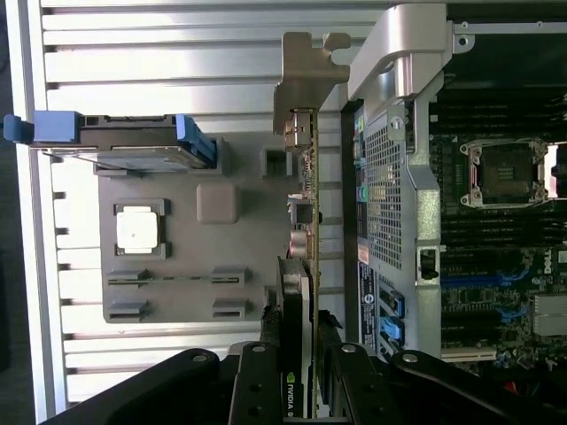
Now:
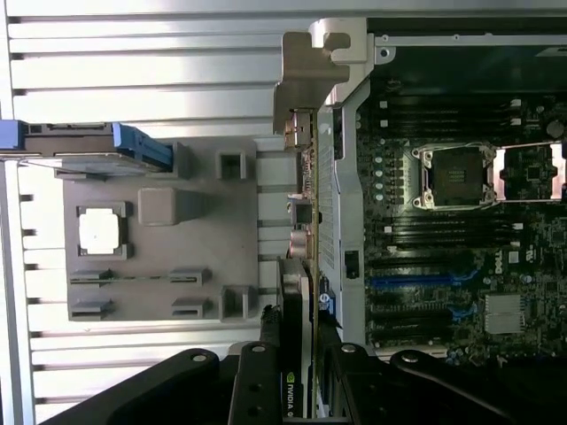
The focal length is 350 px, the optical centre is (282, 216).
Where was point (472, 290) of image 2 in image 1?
[520, 291]
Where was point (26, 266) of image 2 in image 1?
[59, 265]
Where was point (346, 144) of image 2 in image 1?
[418, 138]
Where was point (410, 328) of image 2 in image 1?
[457, 329]
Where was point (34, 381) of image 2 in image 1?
[67, 384]
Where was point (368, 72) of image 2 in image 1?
[446, 61]
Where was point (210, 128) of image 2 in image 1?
[252, 123]
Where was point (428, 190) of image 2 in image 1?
[476, 188]
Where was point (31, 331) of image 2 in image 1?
[64, 333]
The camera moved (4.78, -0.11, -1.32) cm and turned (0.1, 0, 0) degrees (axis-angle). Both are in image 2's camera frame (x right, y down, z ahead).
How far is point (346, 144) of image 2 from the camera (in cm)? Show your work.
In image 1: (418, 138)
Lens distortion: small
With the camera's turn undone = (418, 138) rotated by (-0.1, 0, 0) degrees = (418, 139)
Disparity in x = 418 - 346 = 72 px
Pixels from centre = 418 - 282 = 136 px
Depth = (focal length * move right - pixels from centre * move ahead) / disparity = (350 * 4.78 - 136 * (-1.32)) / 72 = (1673 - (-179.52)) / 72 = 1852.52 / 72 = 25.7 cm
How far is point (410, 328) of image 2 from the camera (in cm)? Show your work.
In image 1: (457, 329)
Lens distortion: small
With the camera's turn undone = (457, 329) rotated by (-0.1, 0, 0) degrees = (457, 330)
Disparity in x = 457 - 410 = 47 px
Pixels from centre = 457 - 282 = 175 px
Depth = (focal length * move right - pixels from centre * move ahead) / disparity = (350 * 4.78 - 175 * (-1.32)) / 47 = (1673 - (-231)) / 47 = 1904 / 47 = 40.5 cm
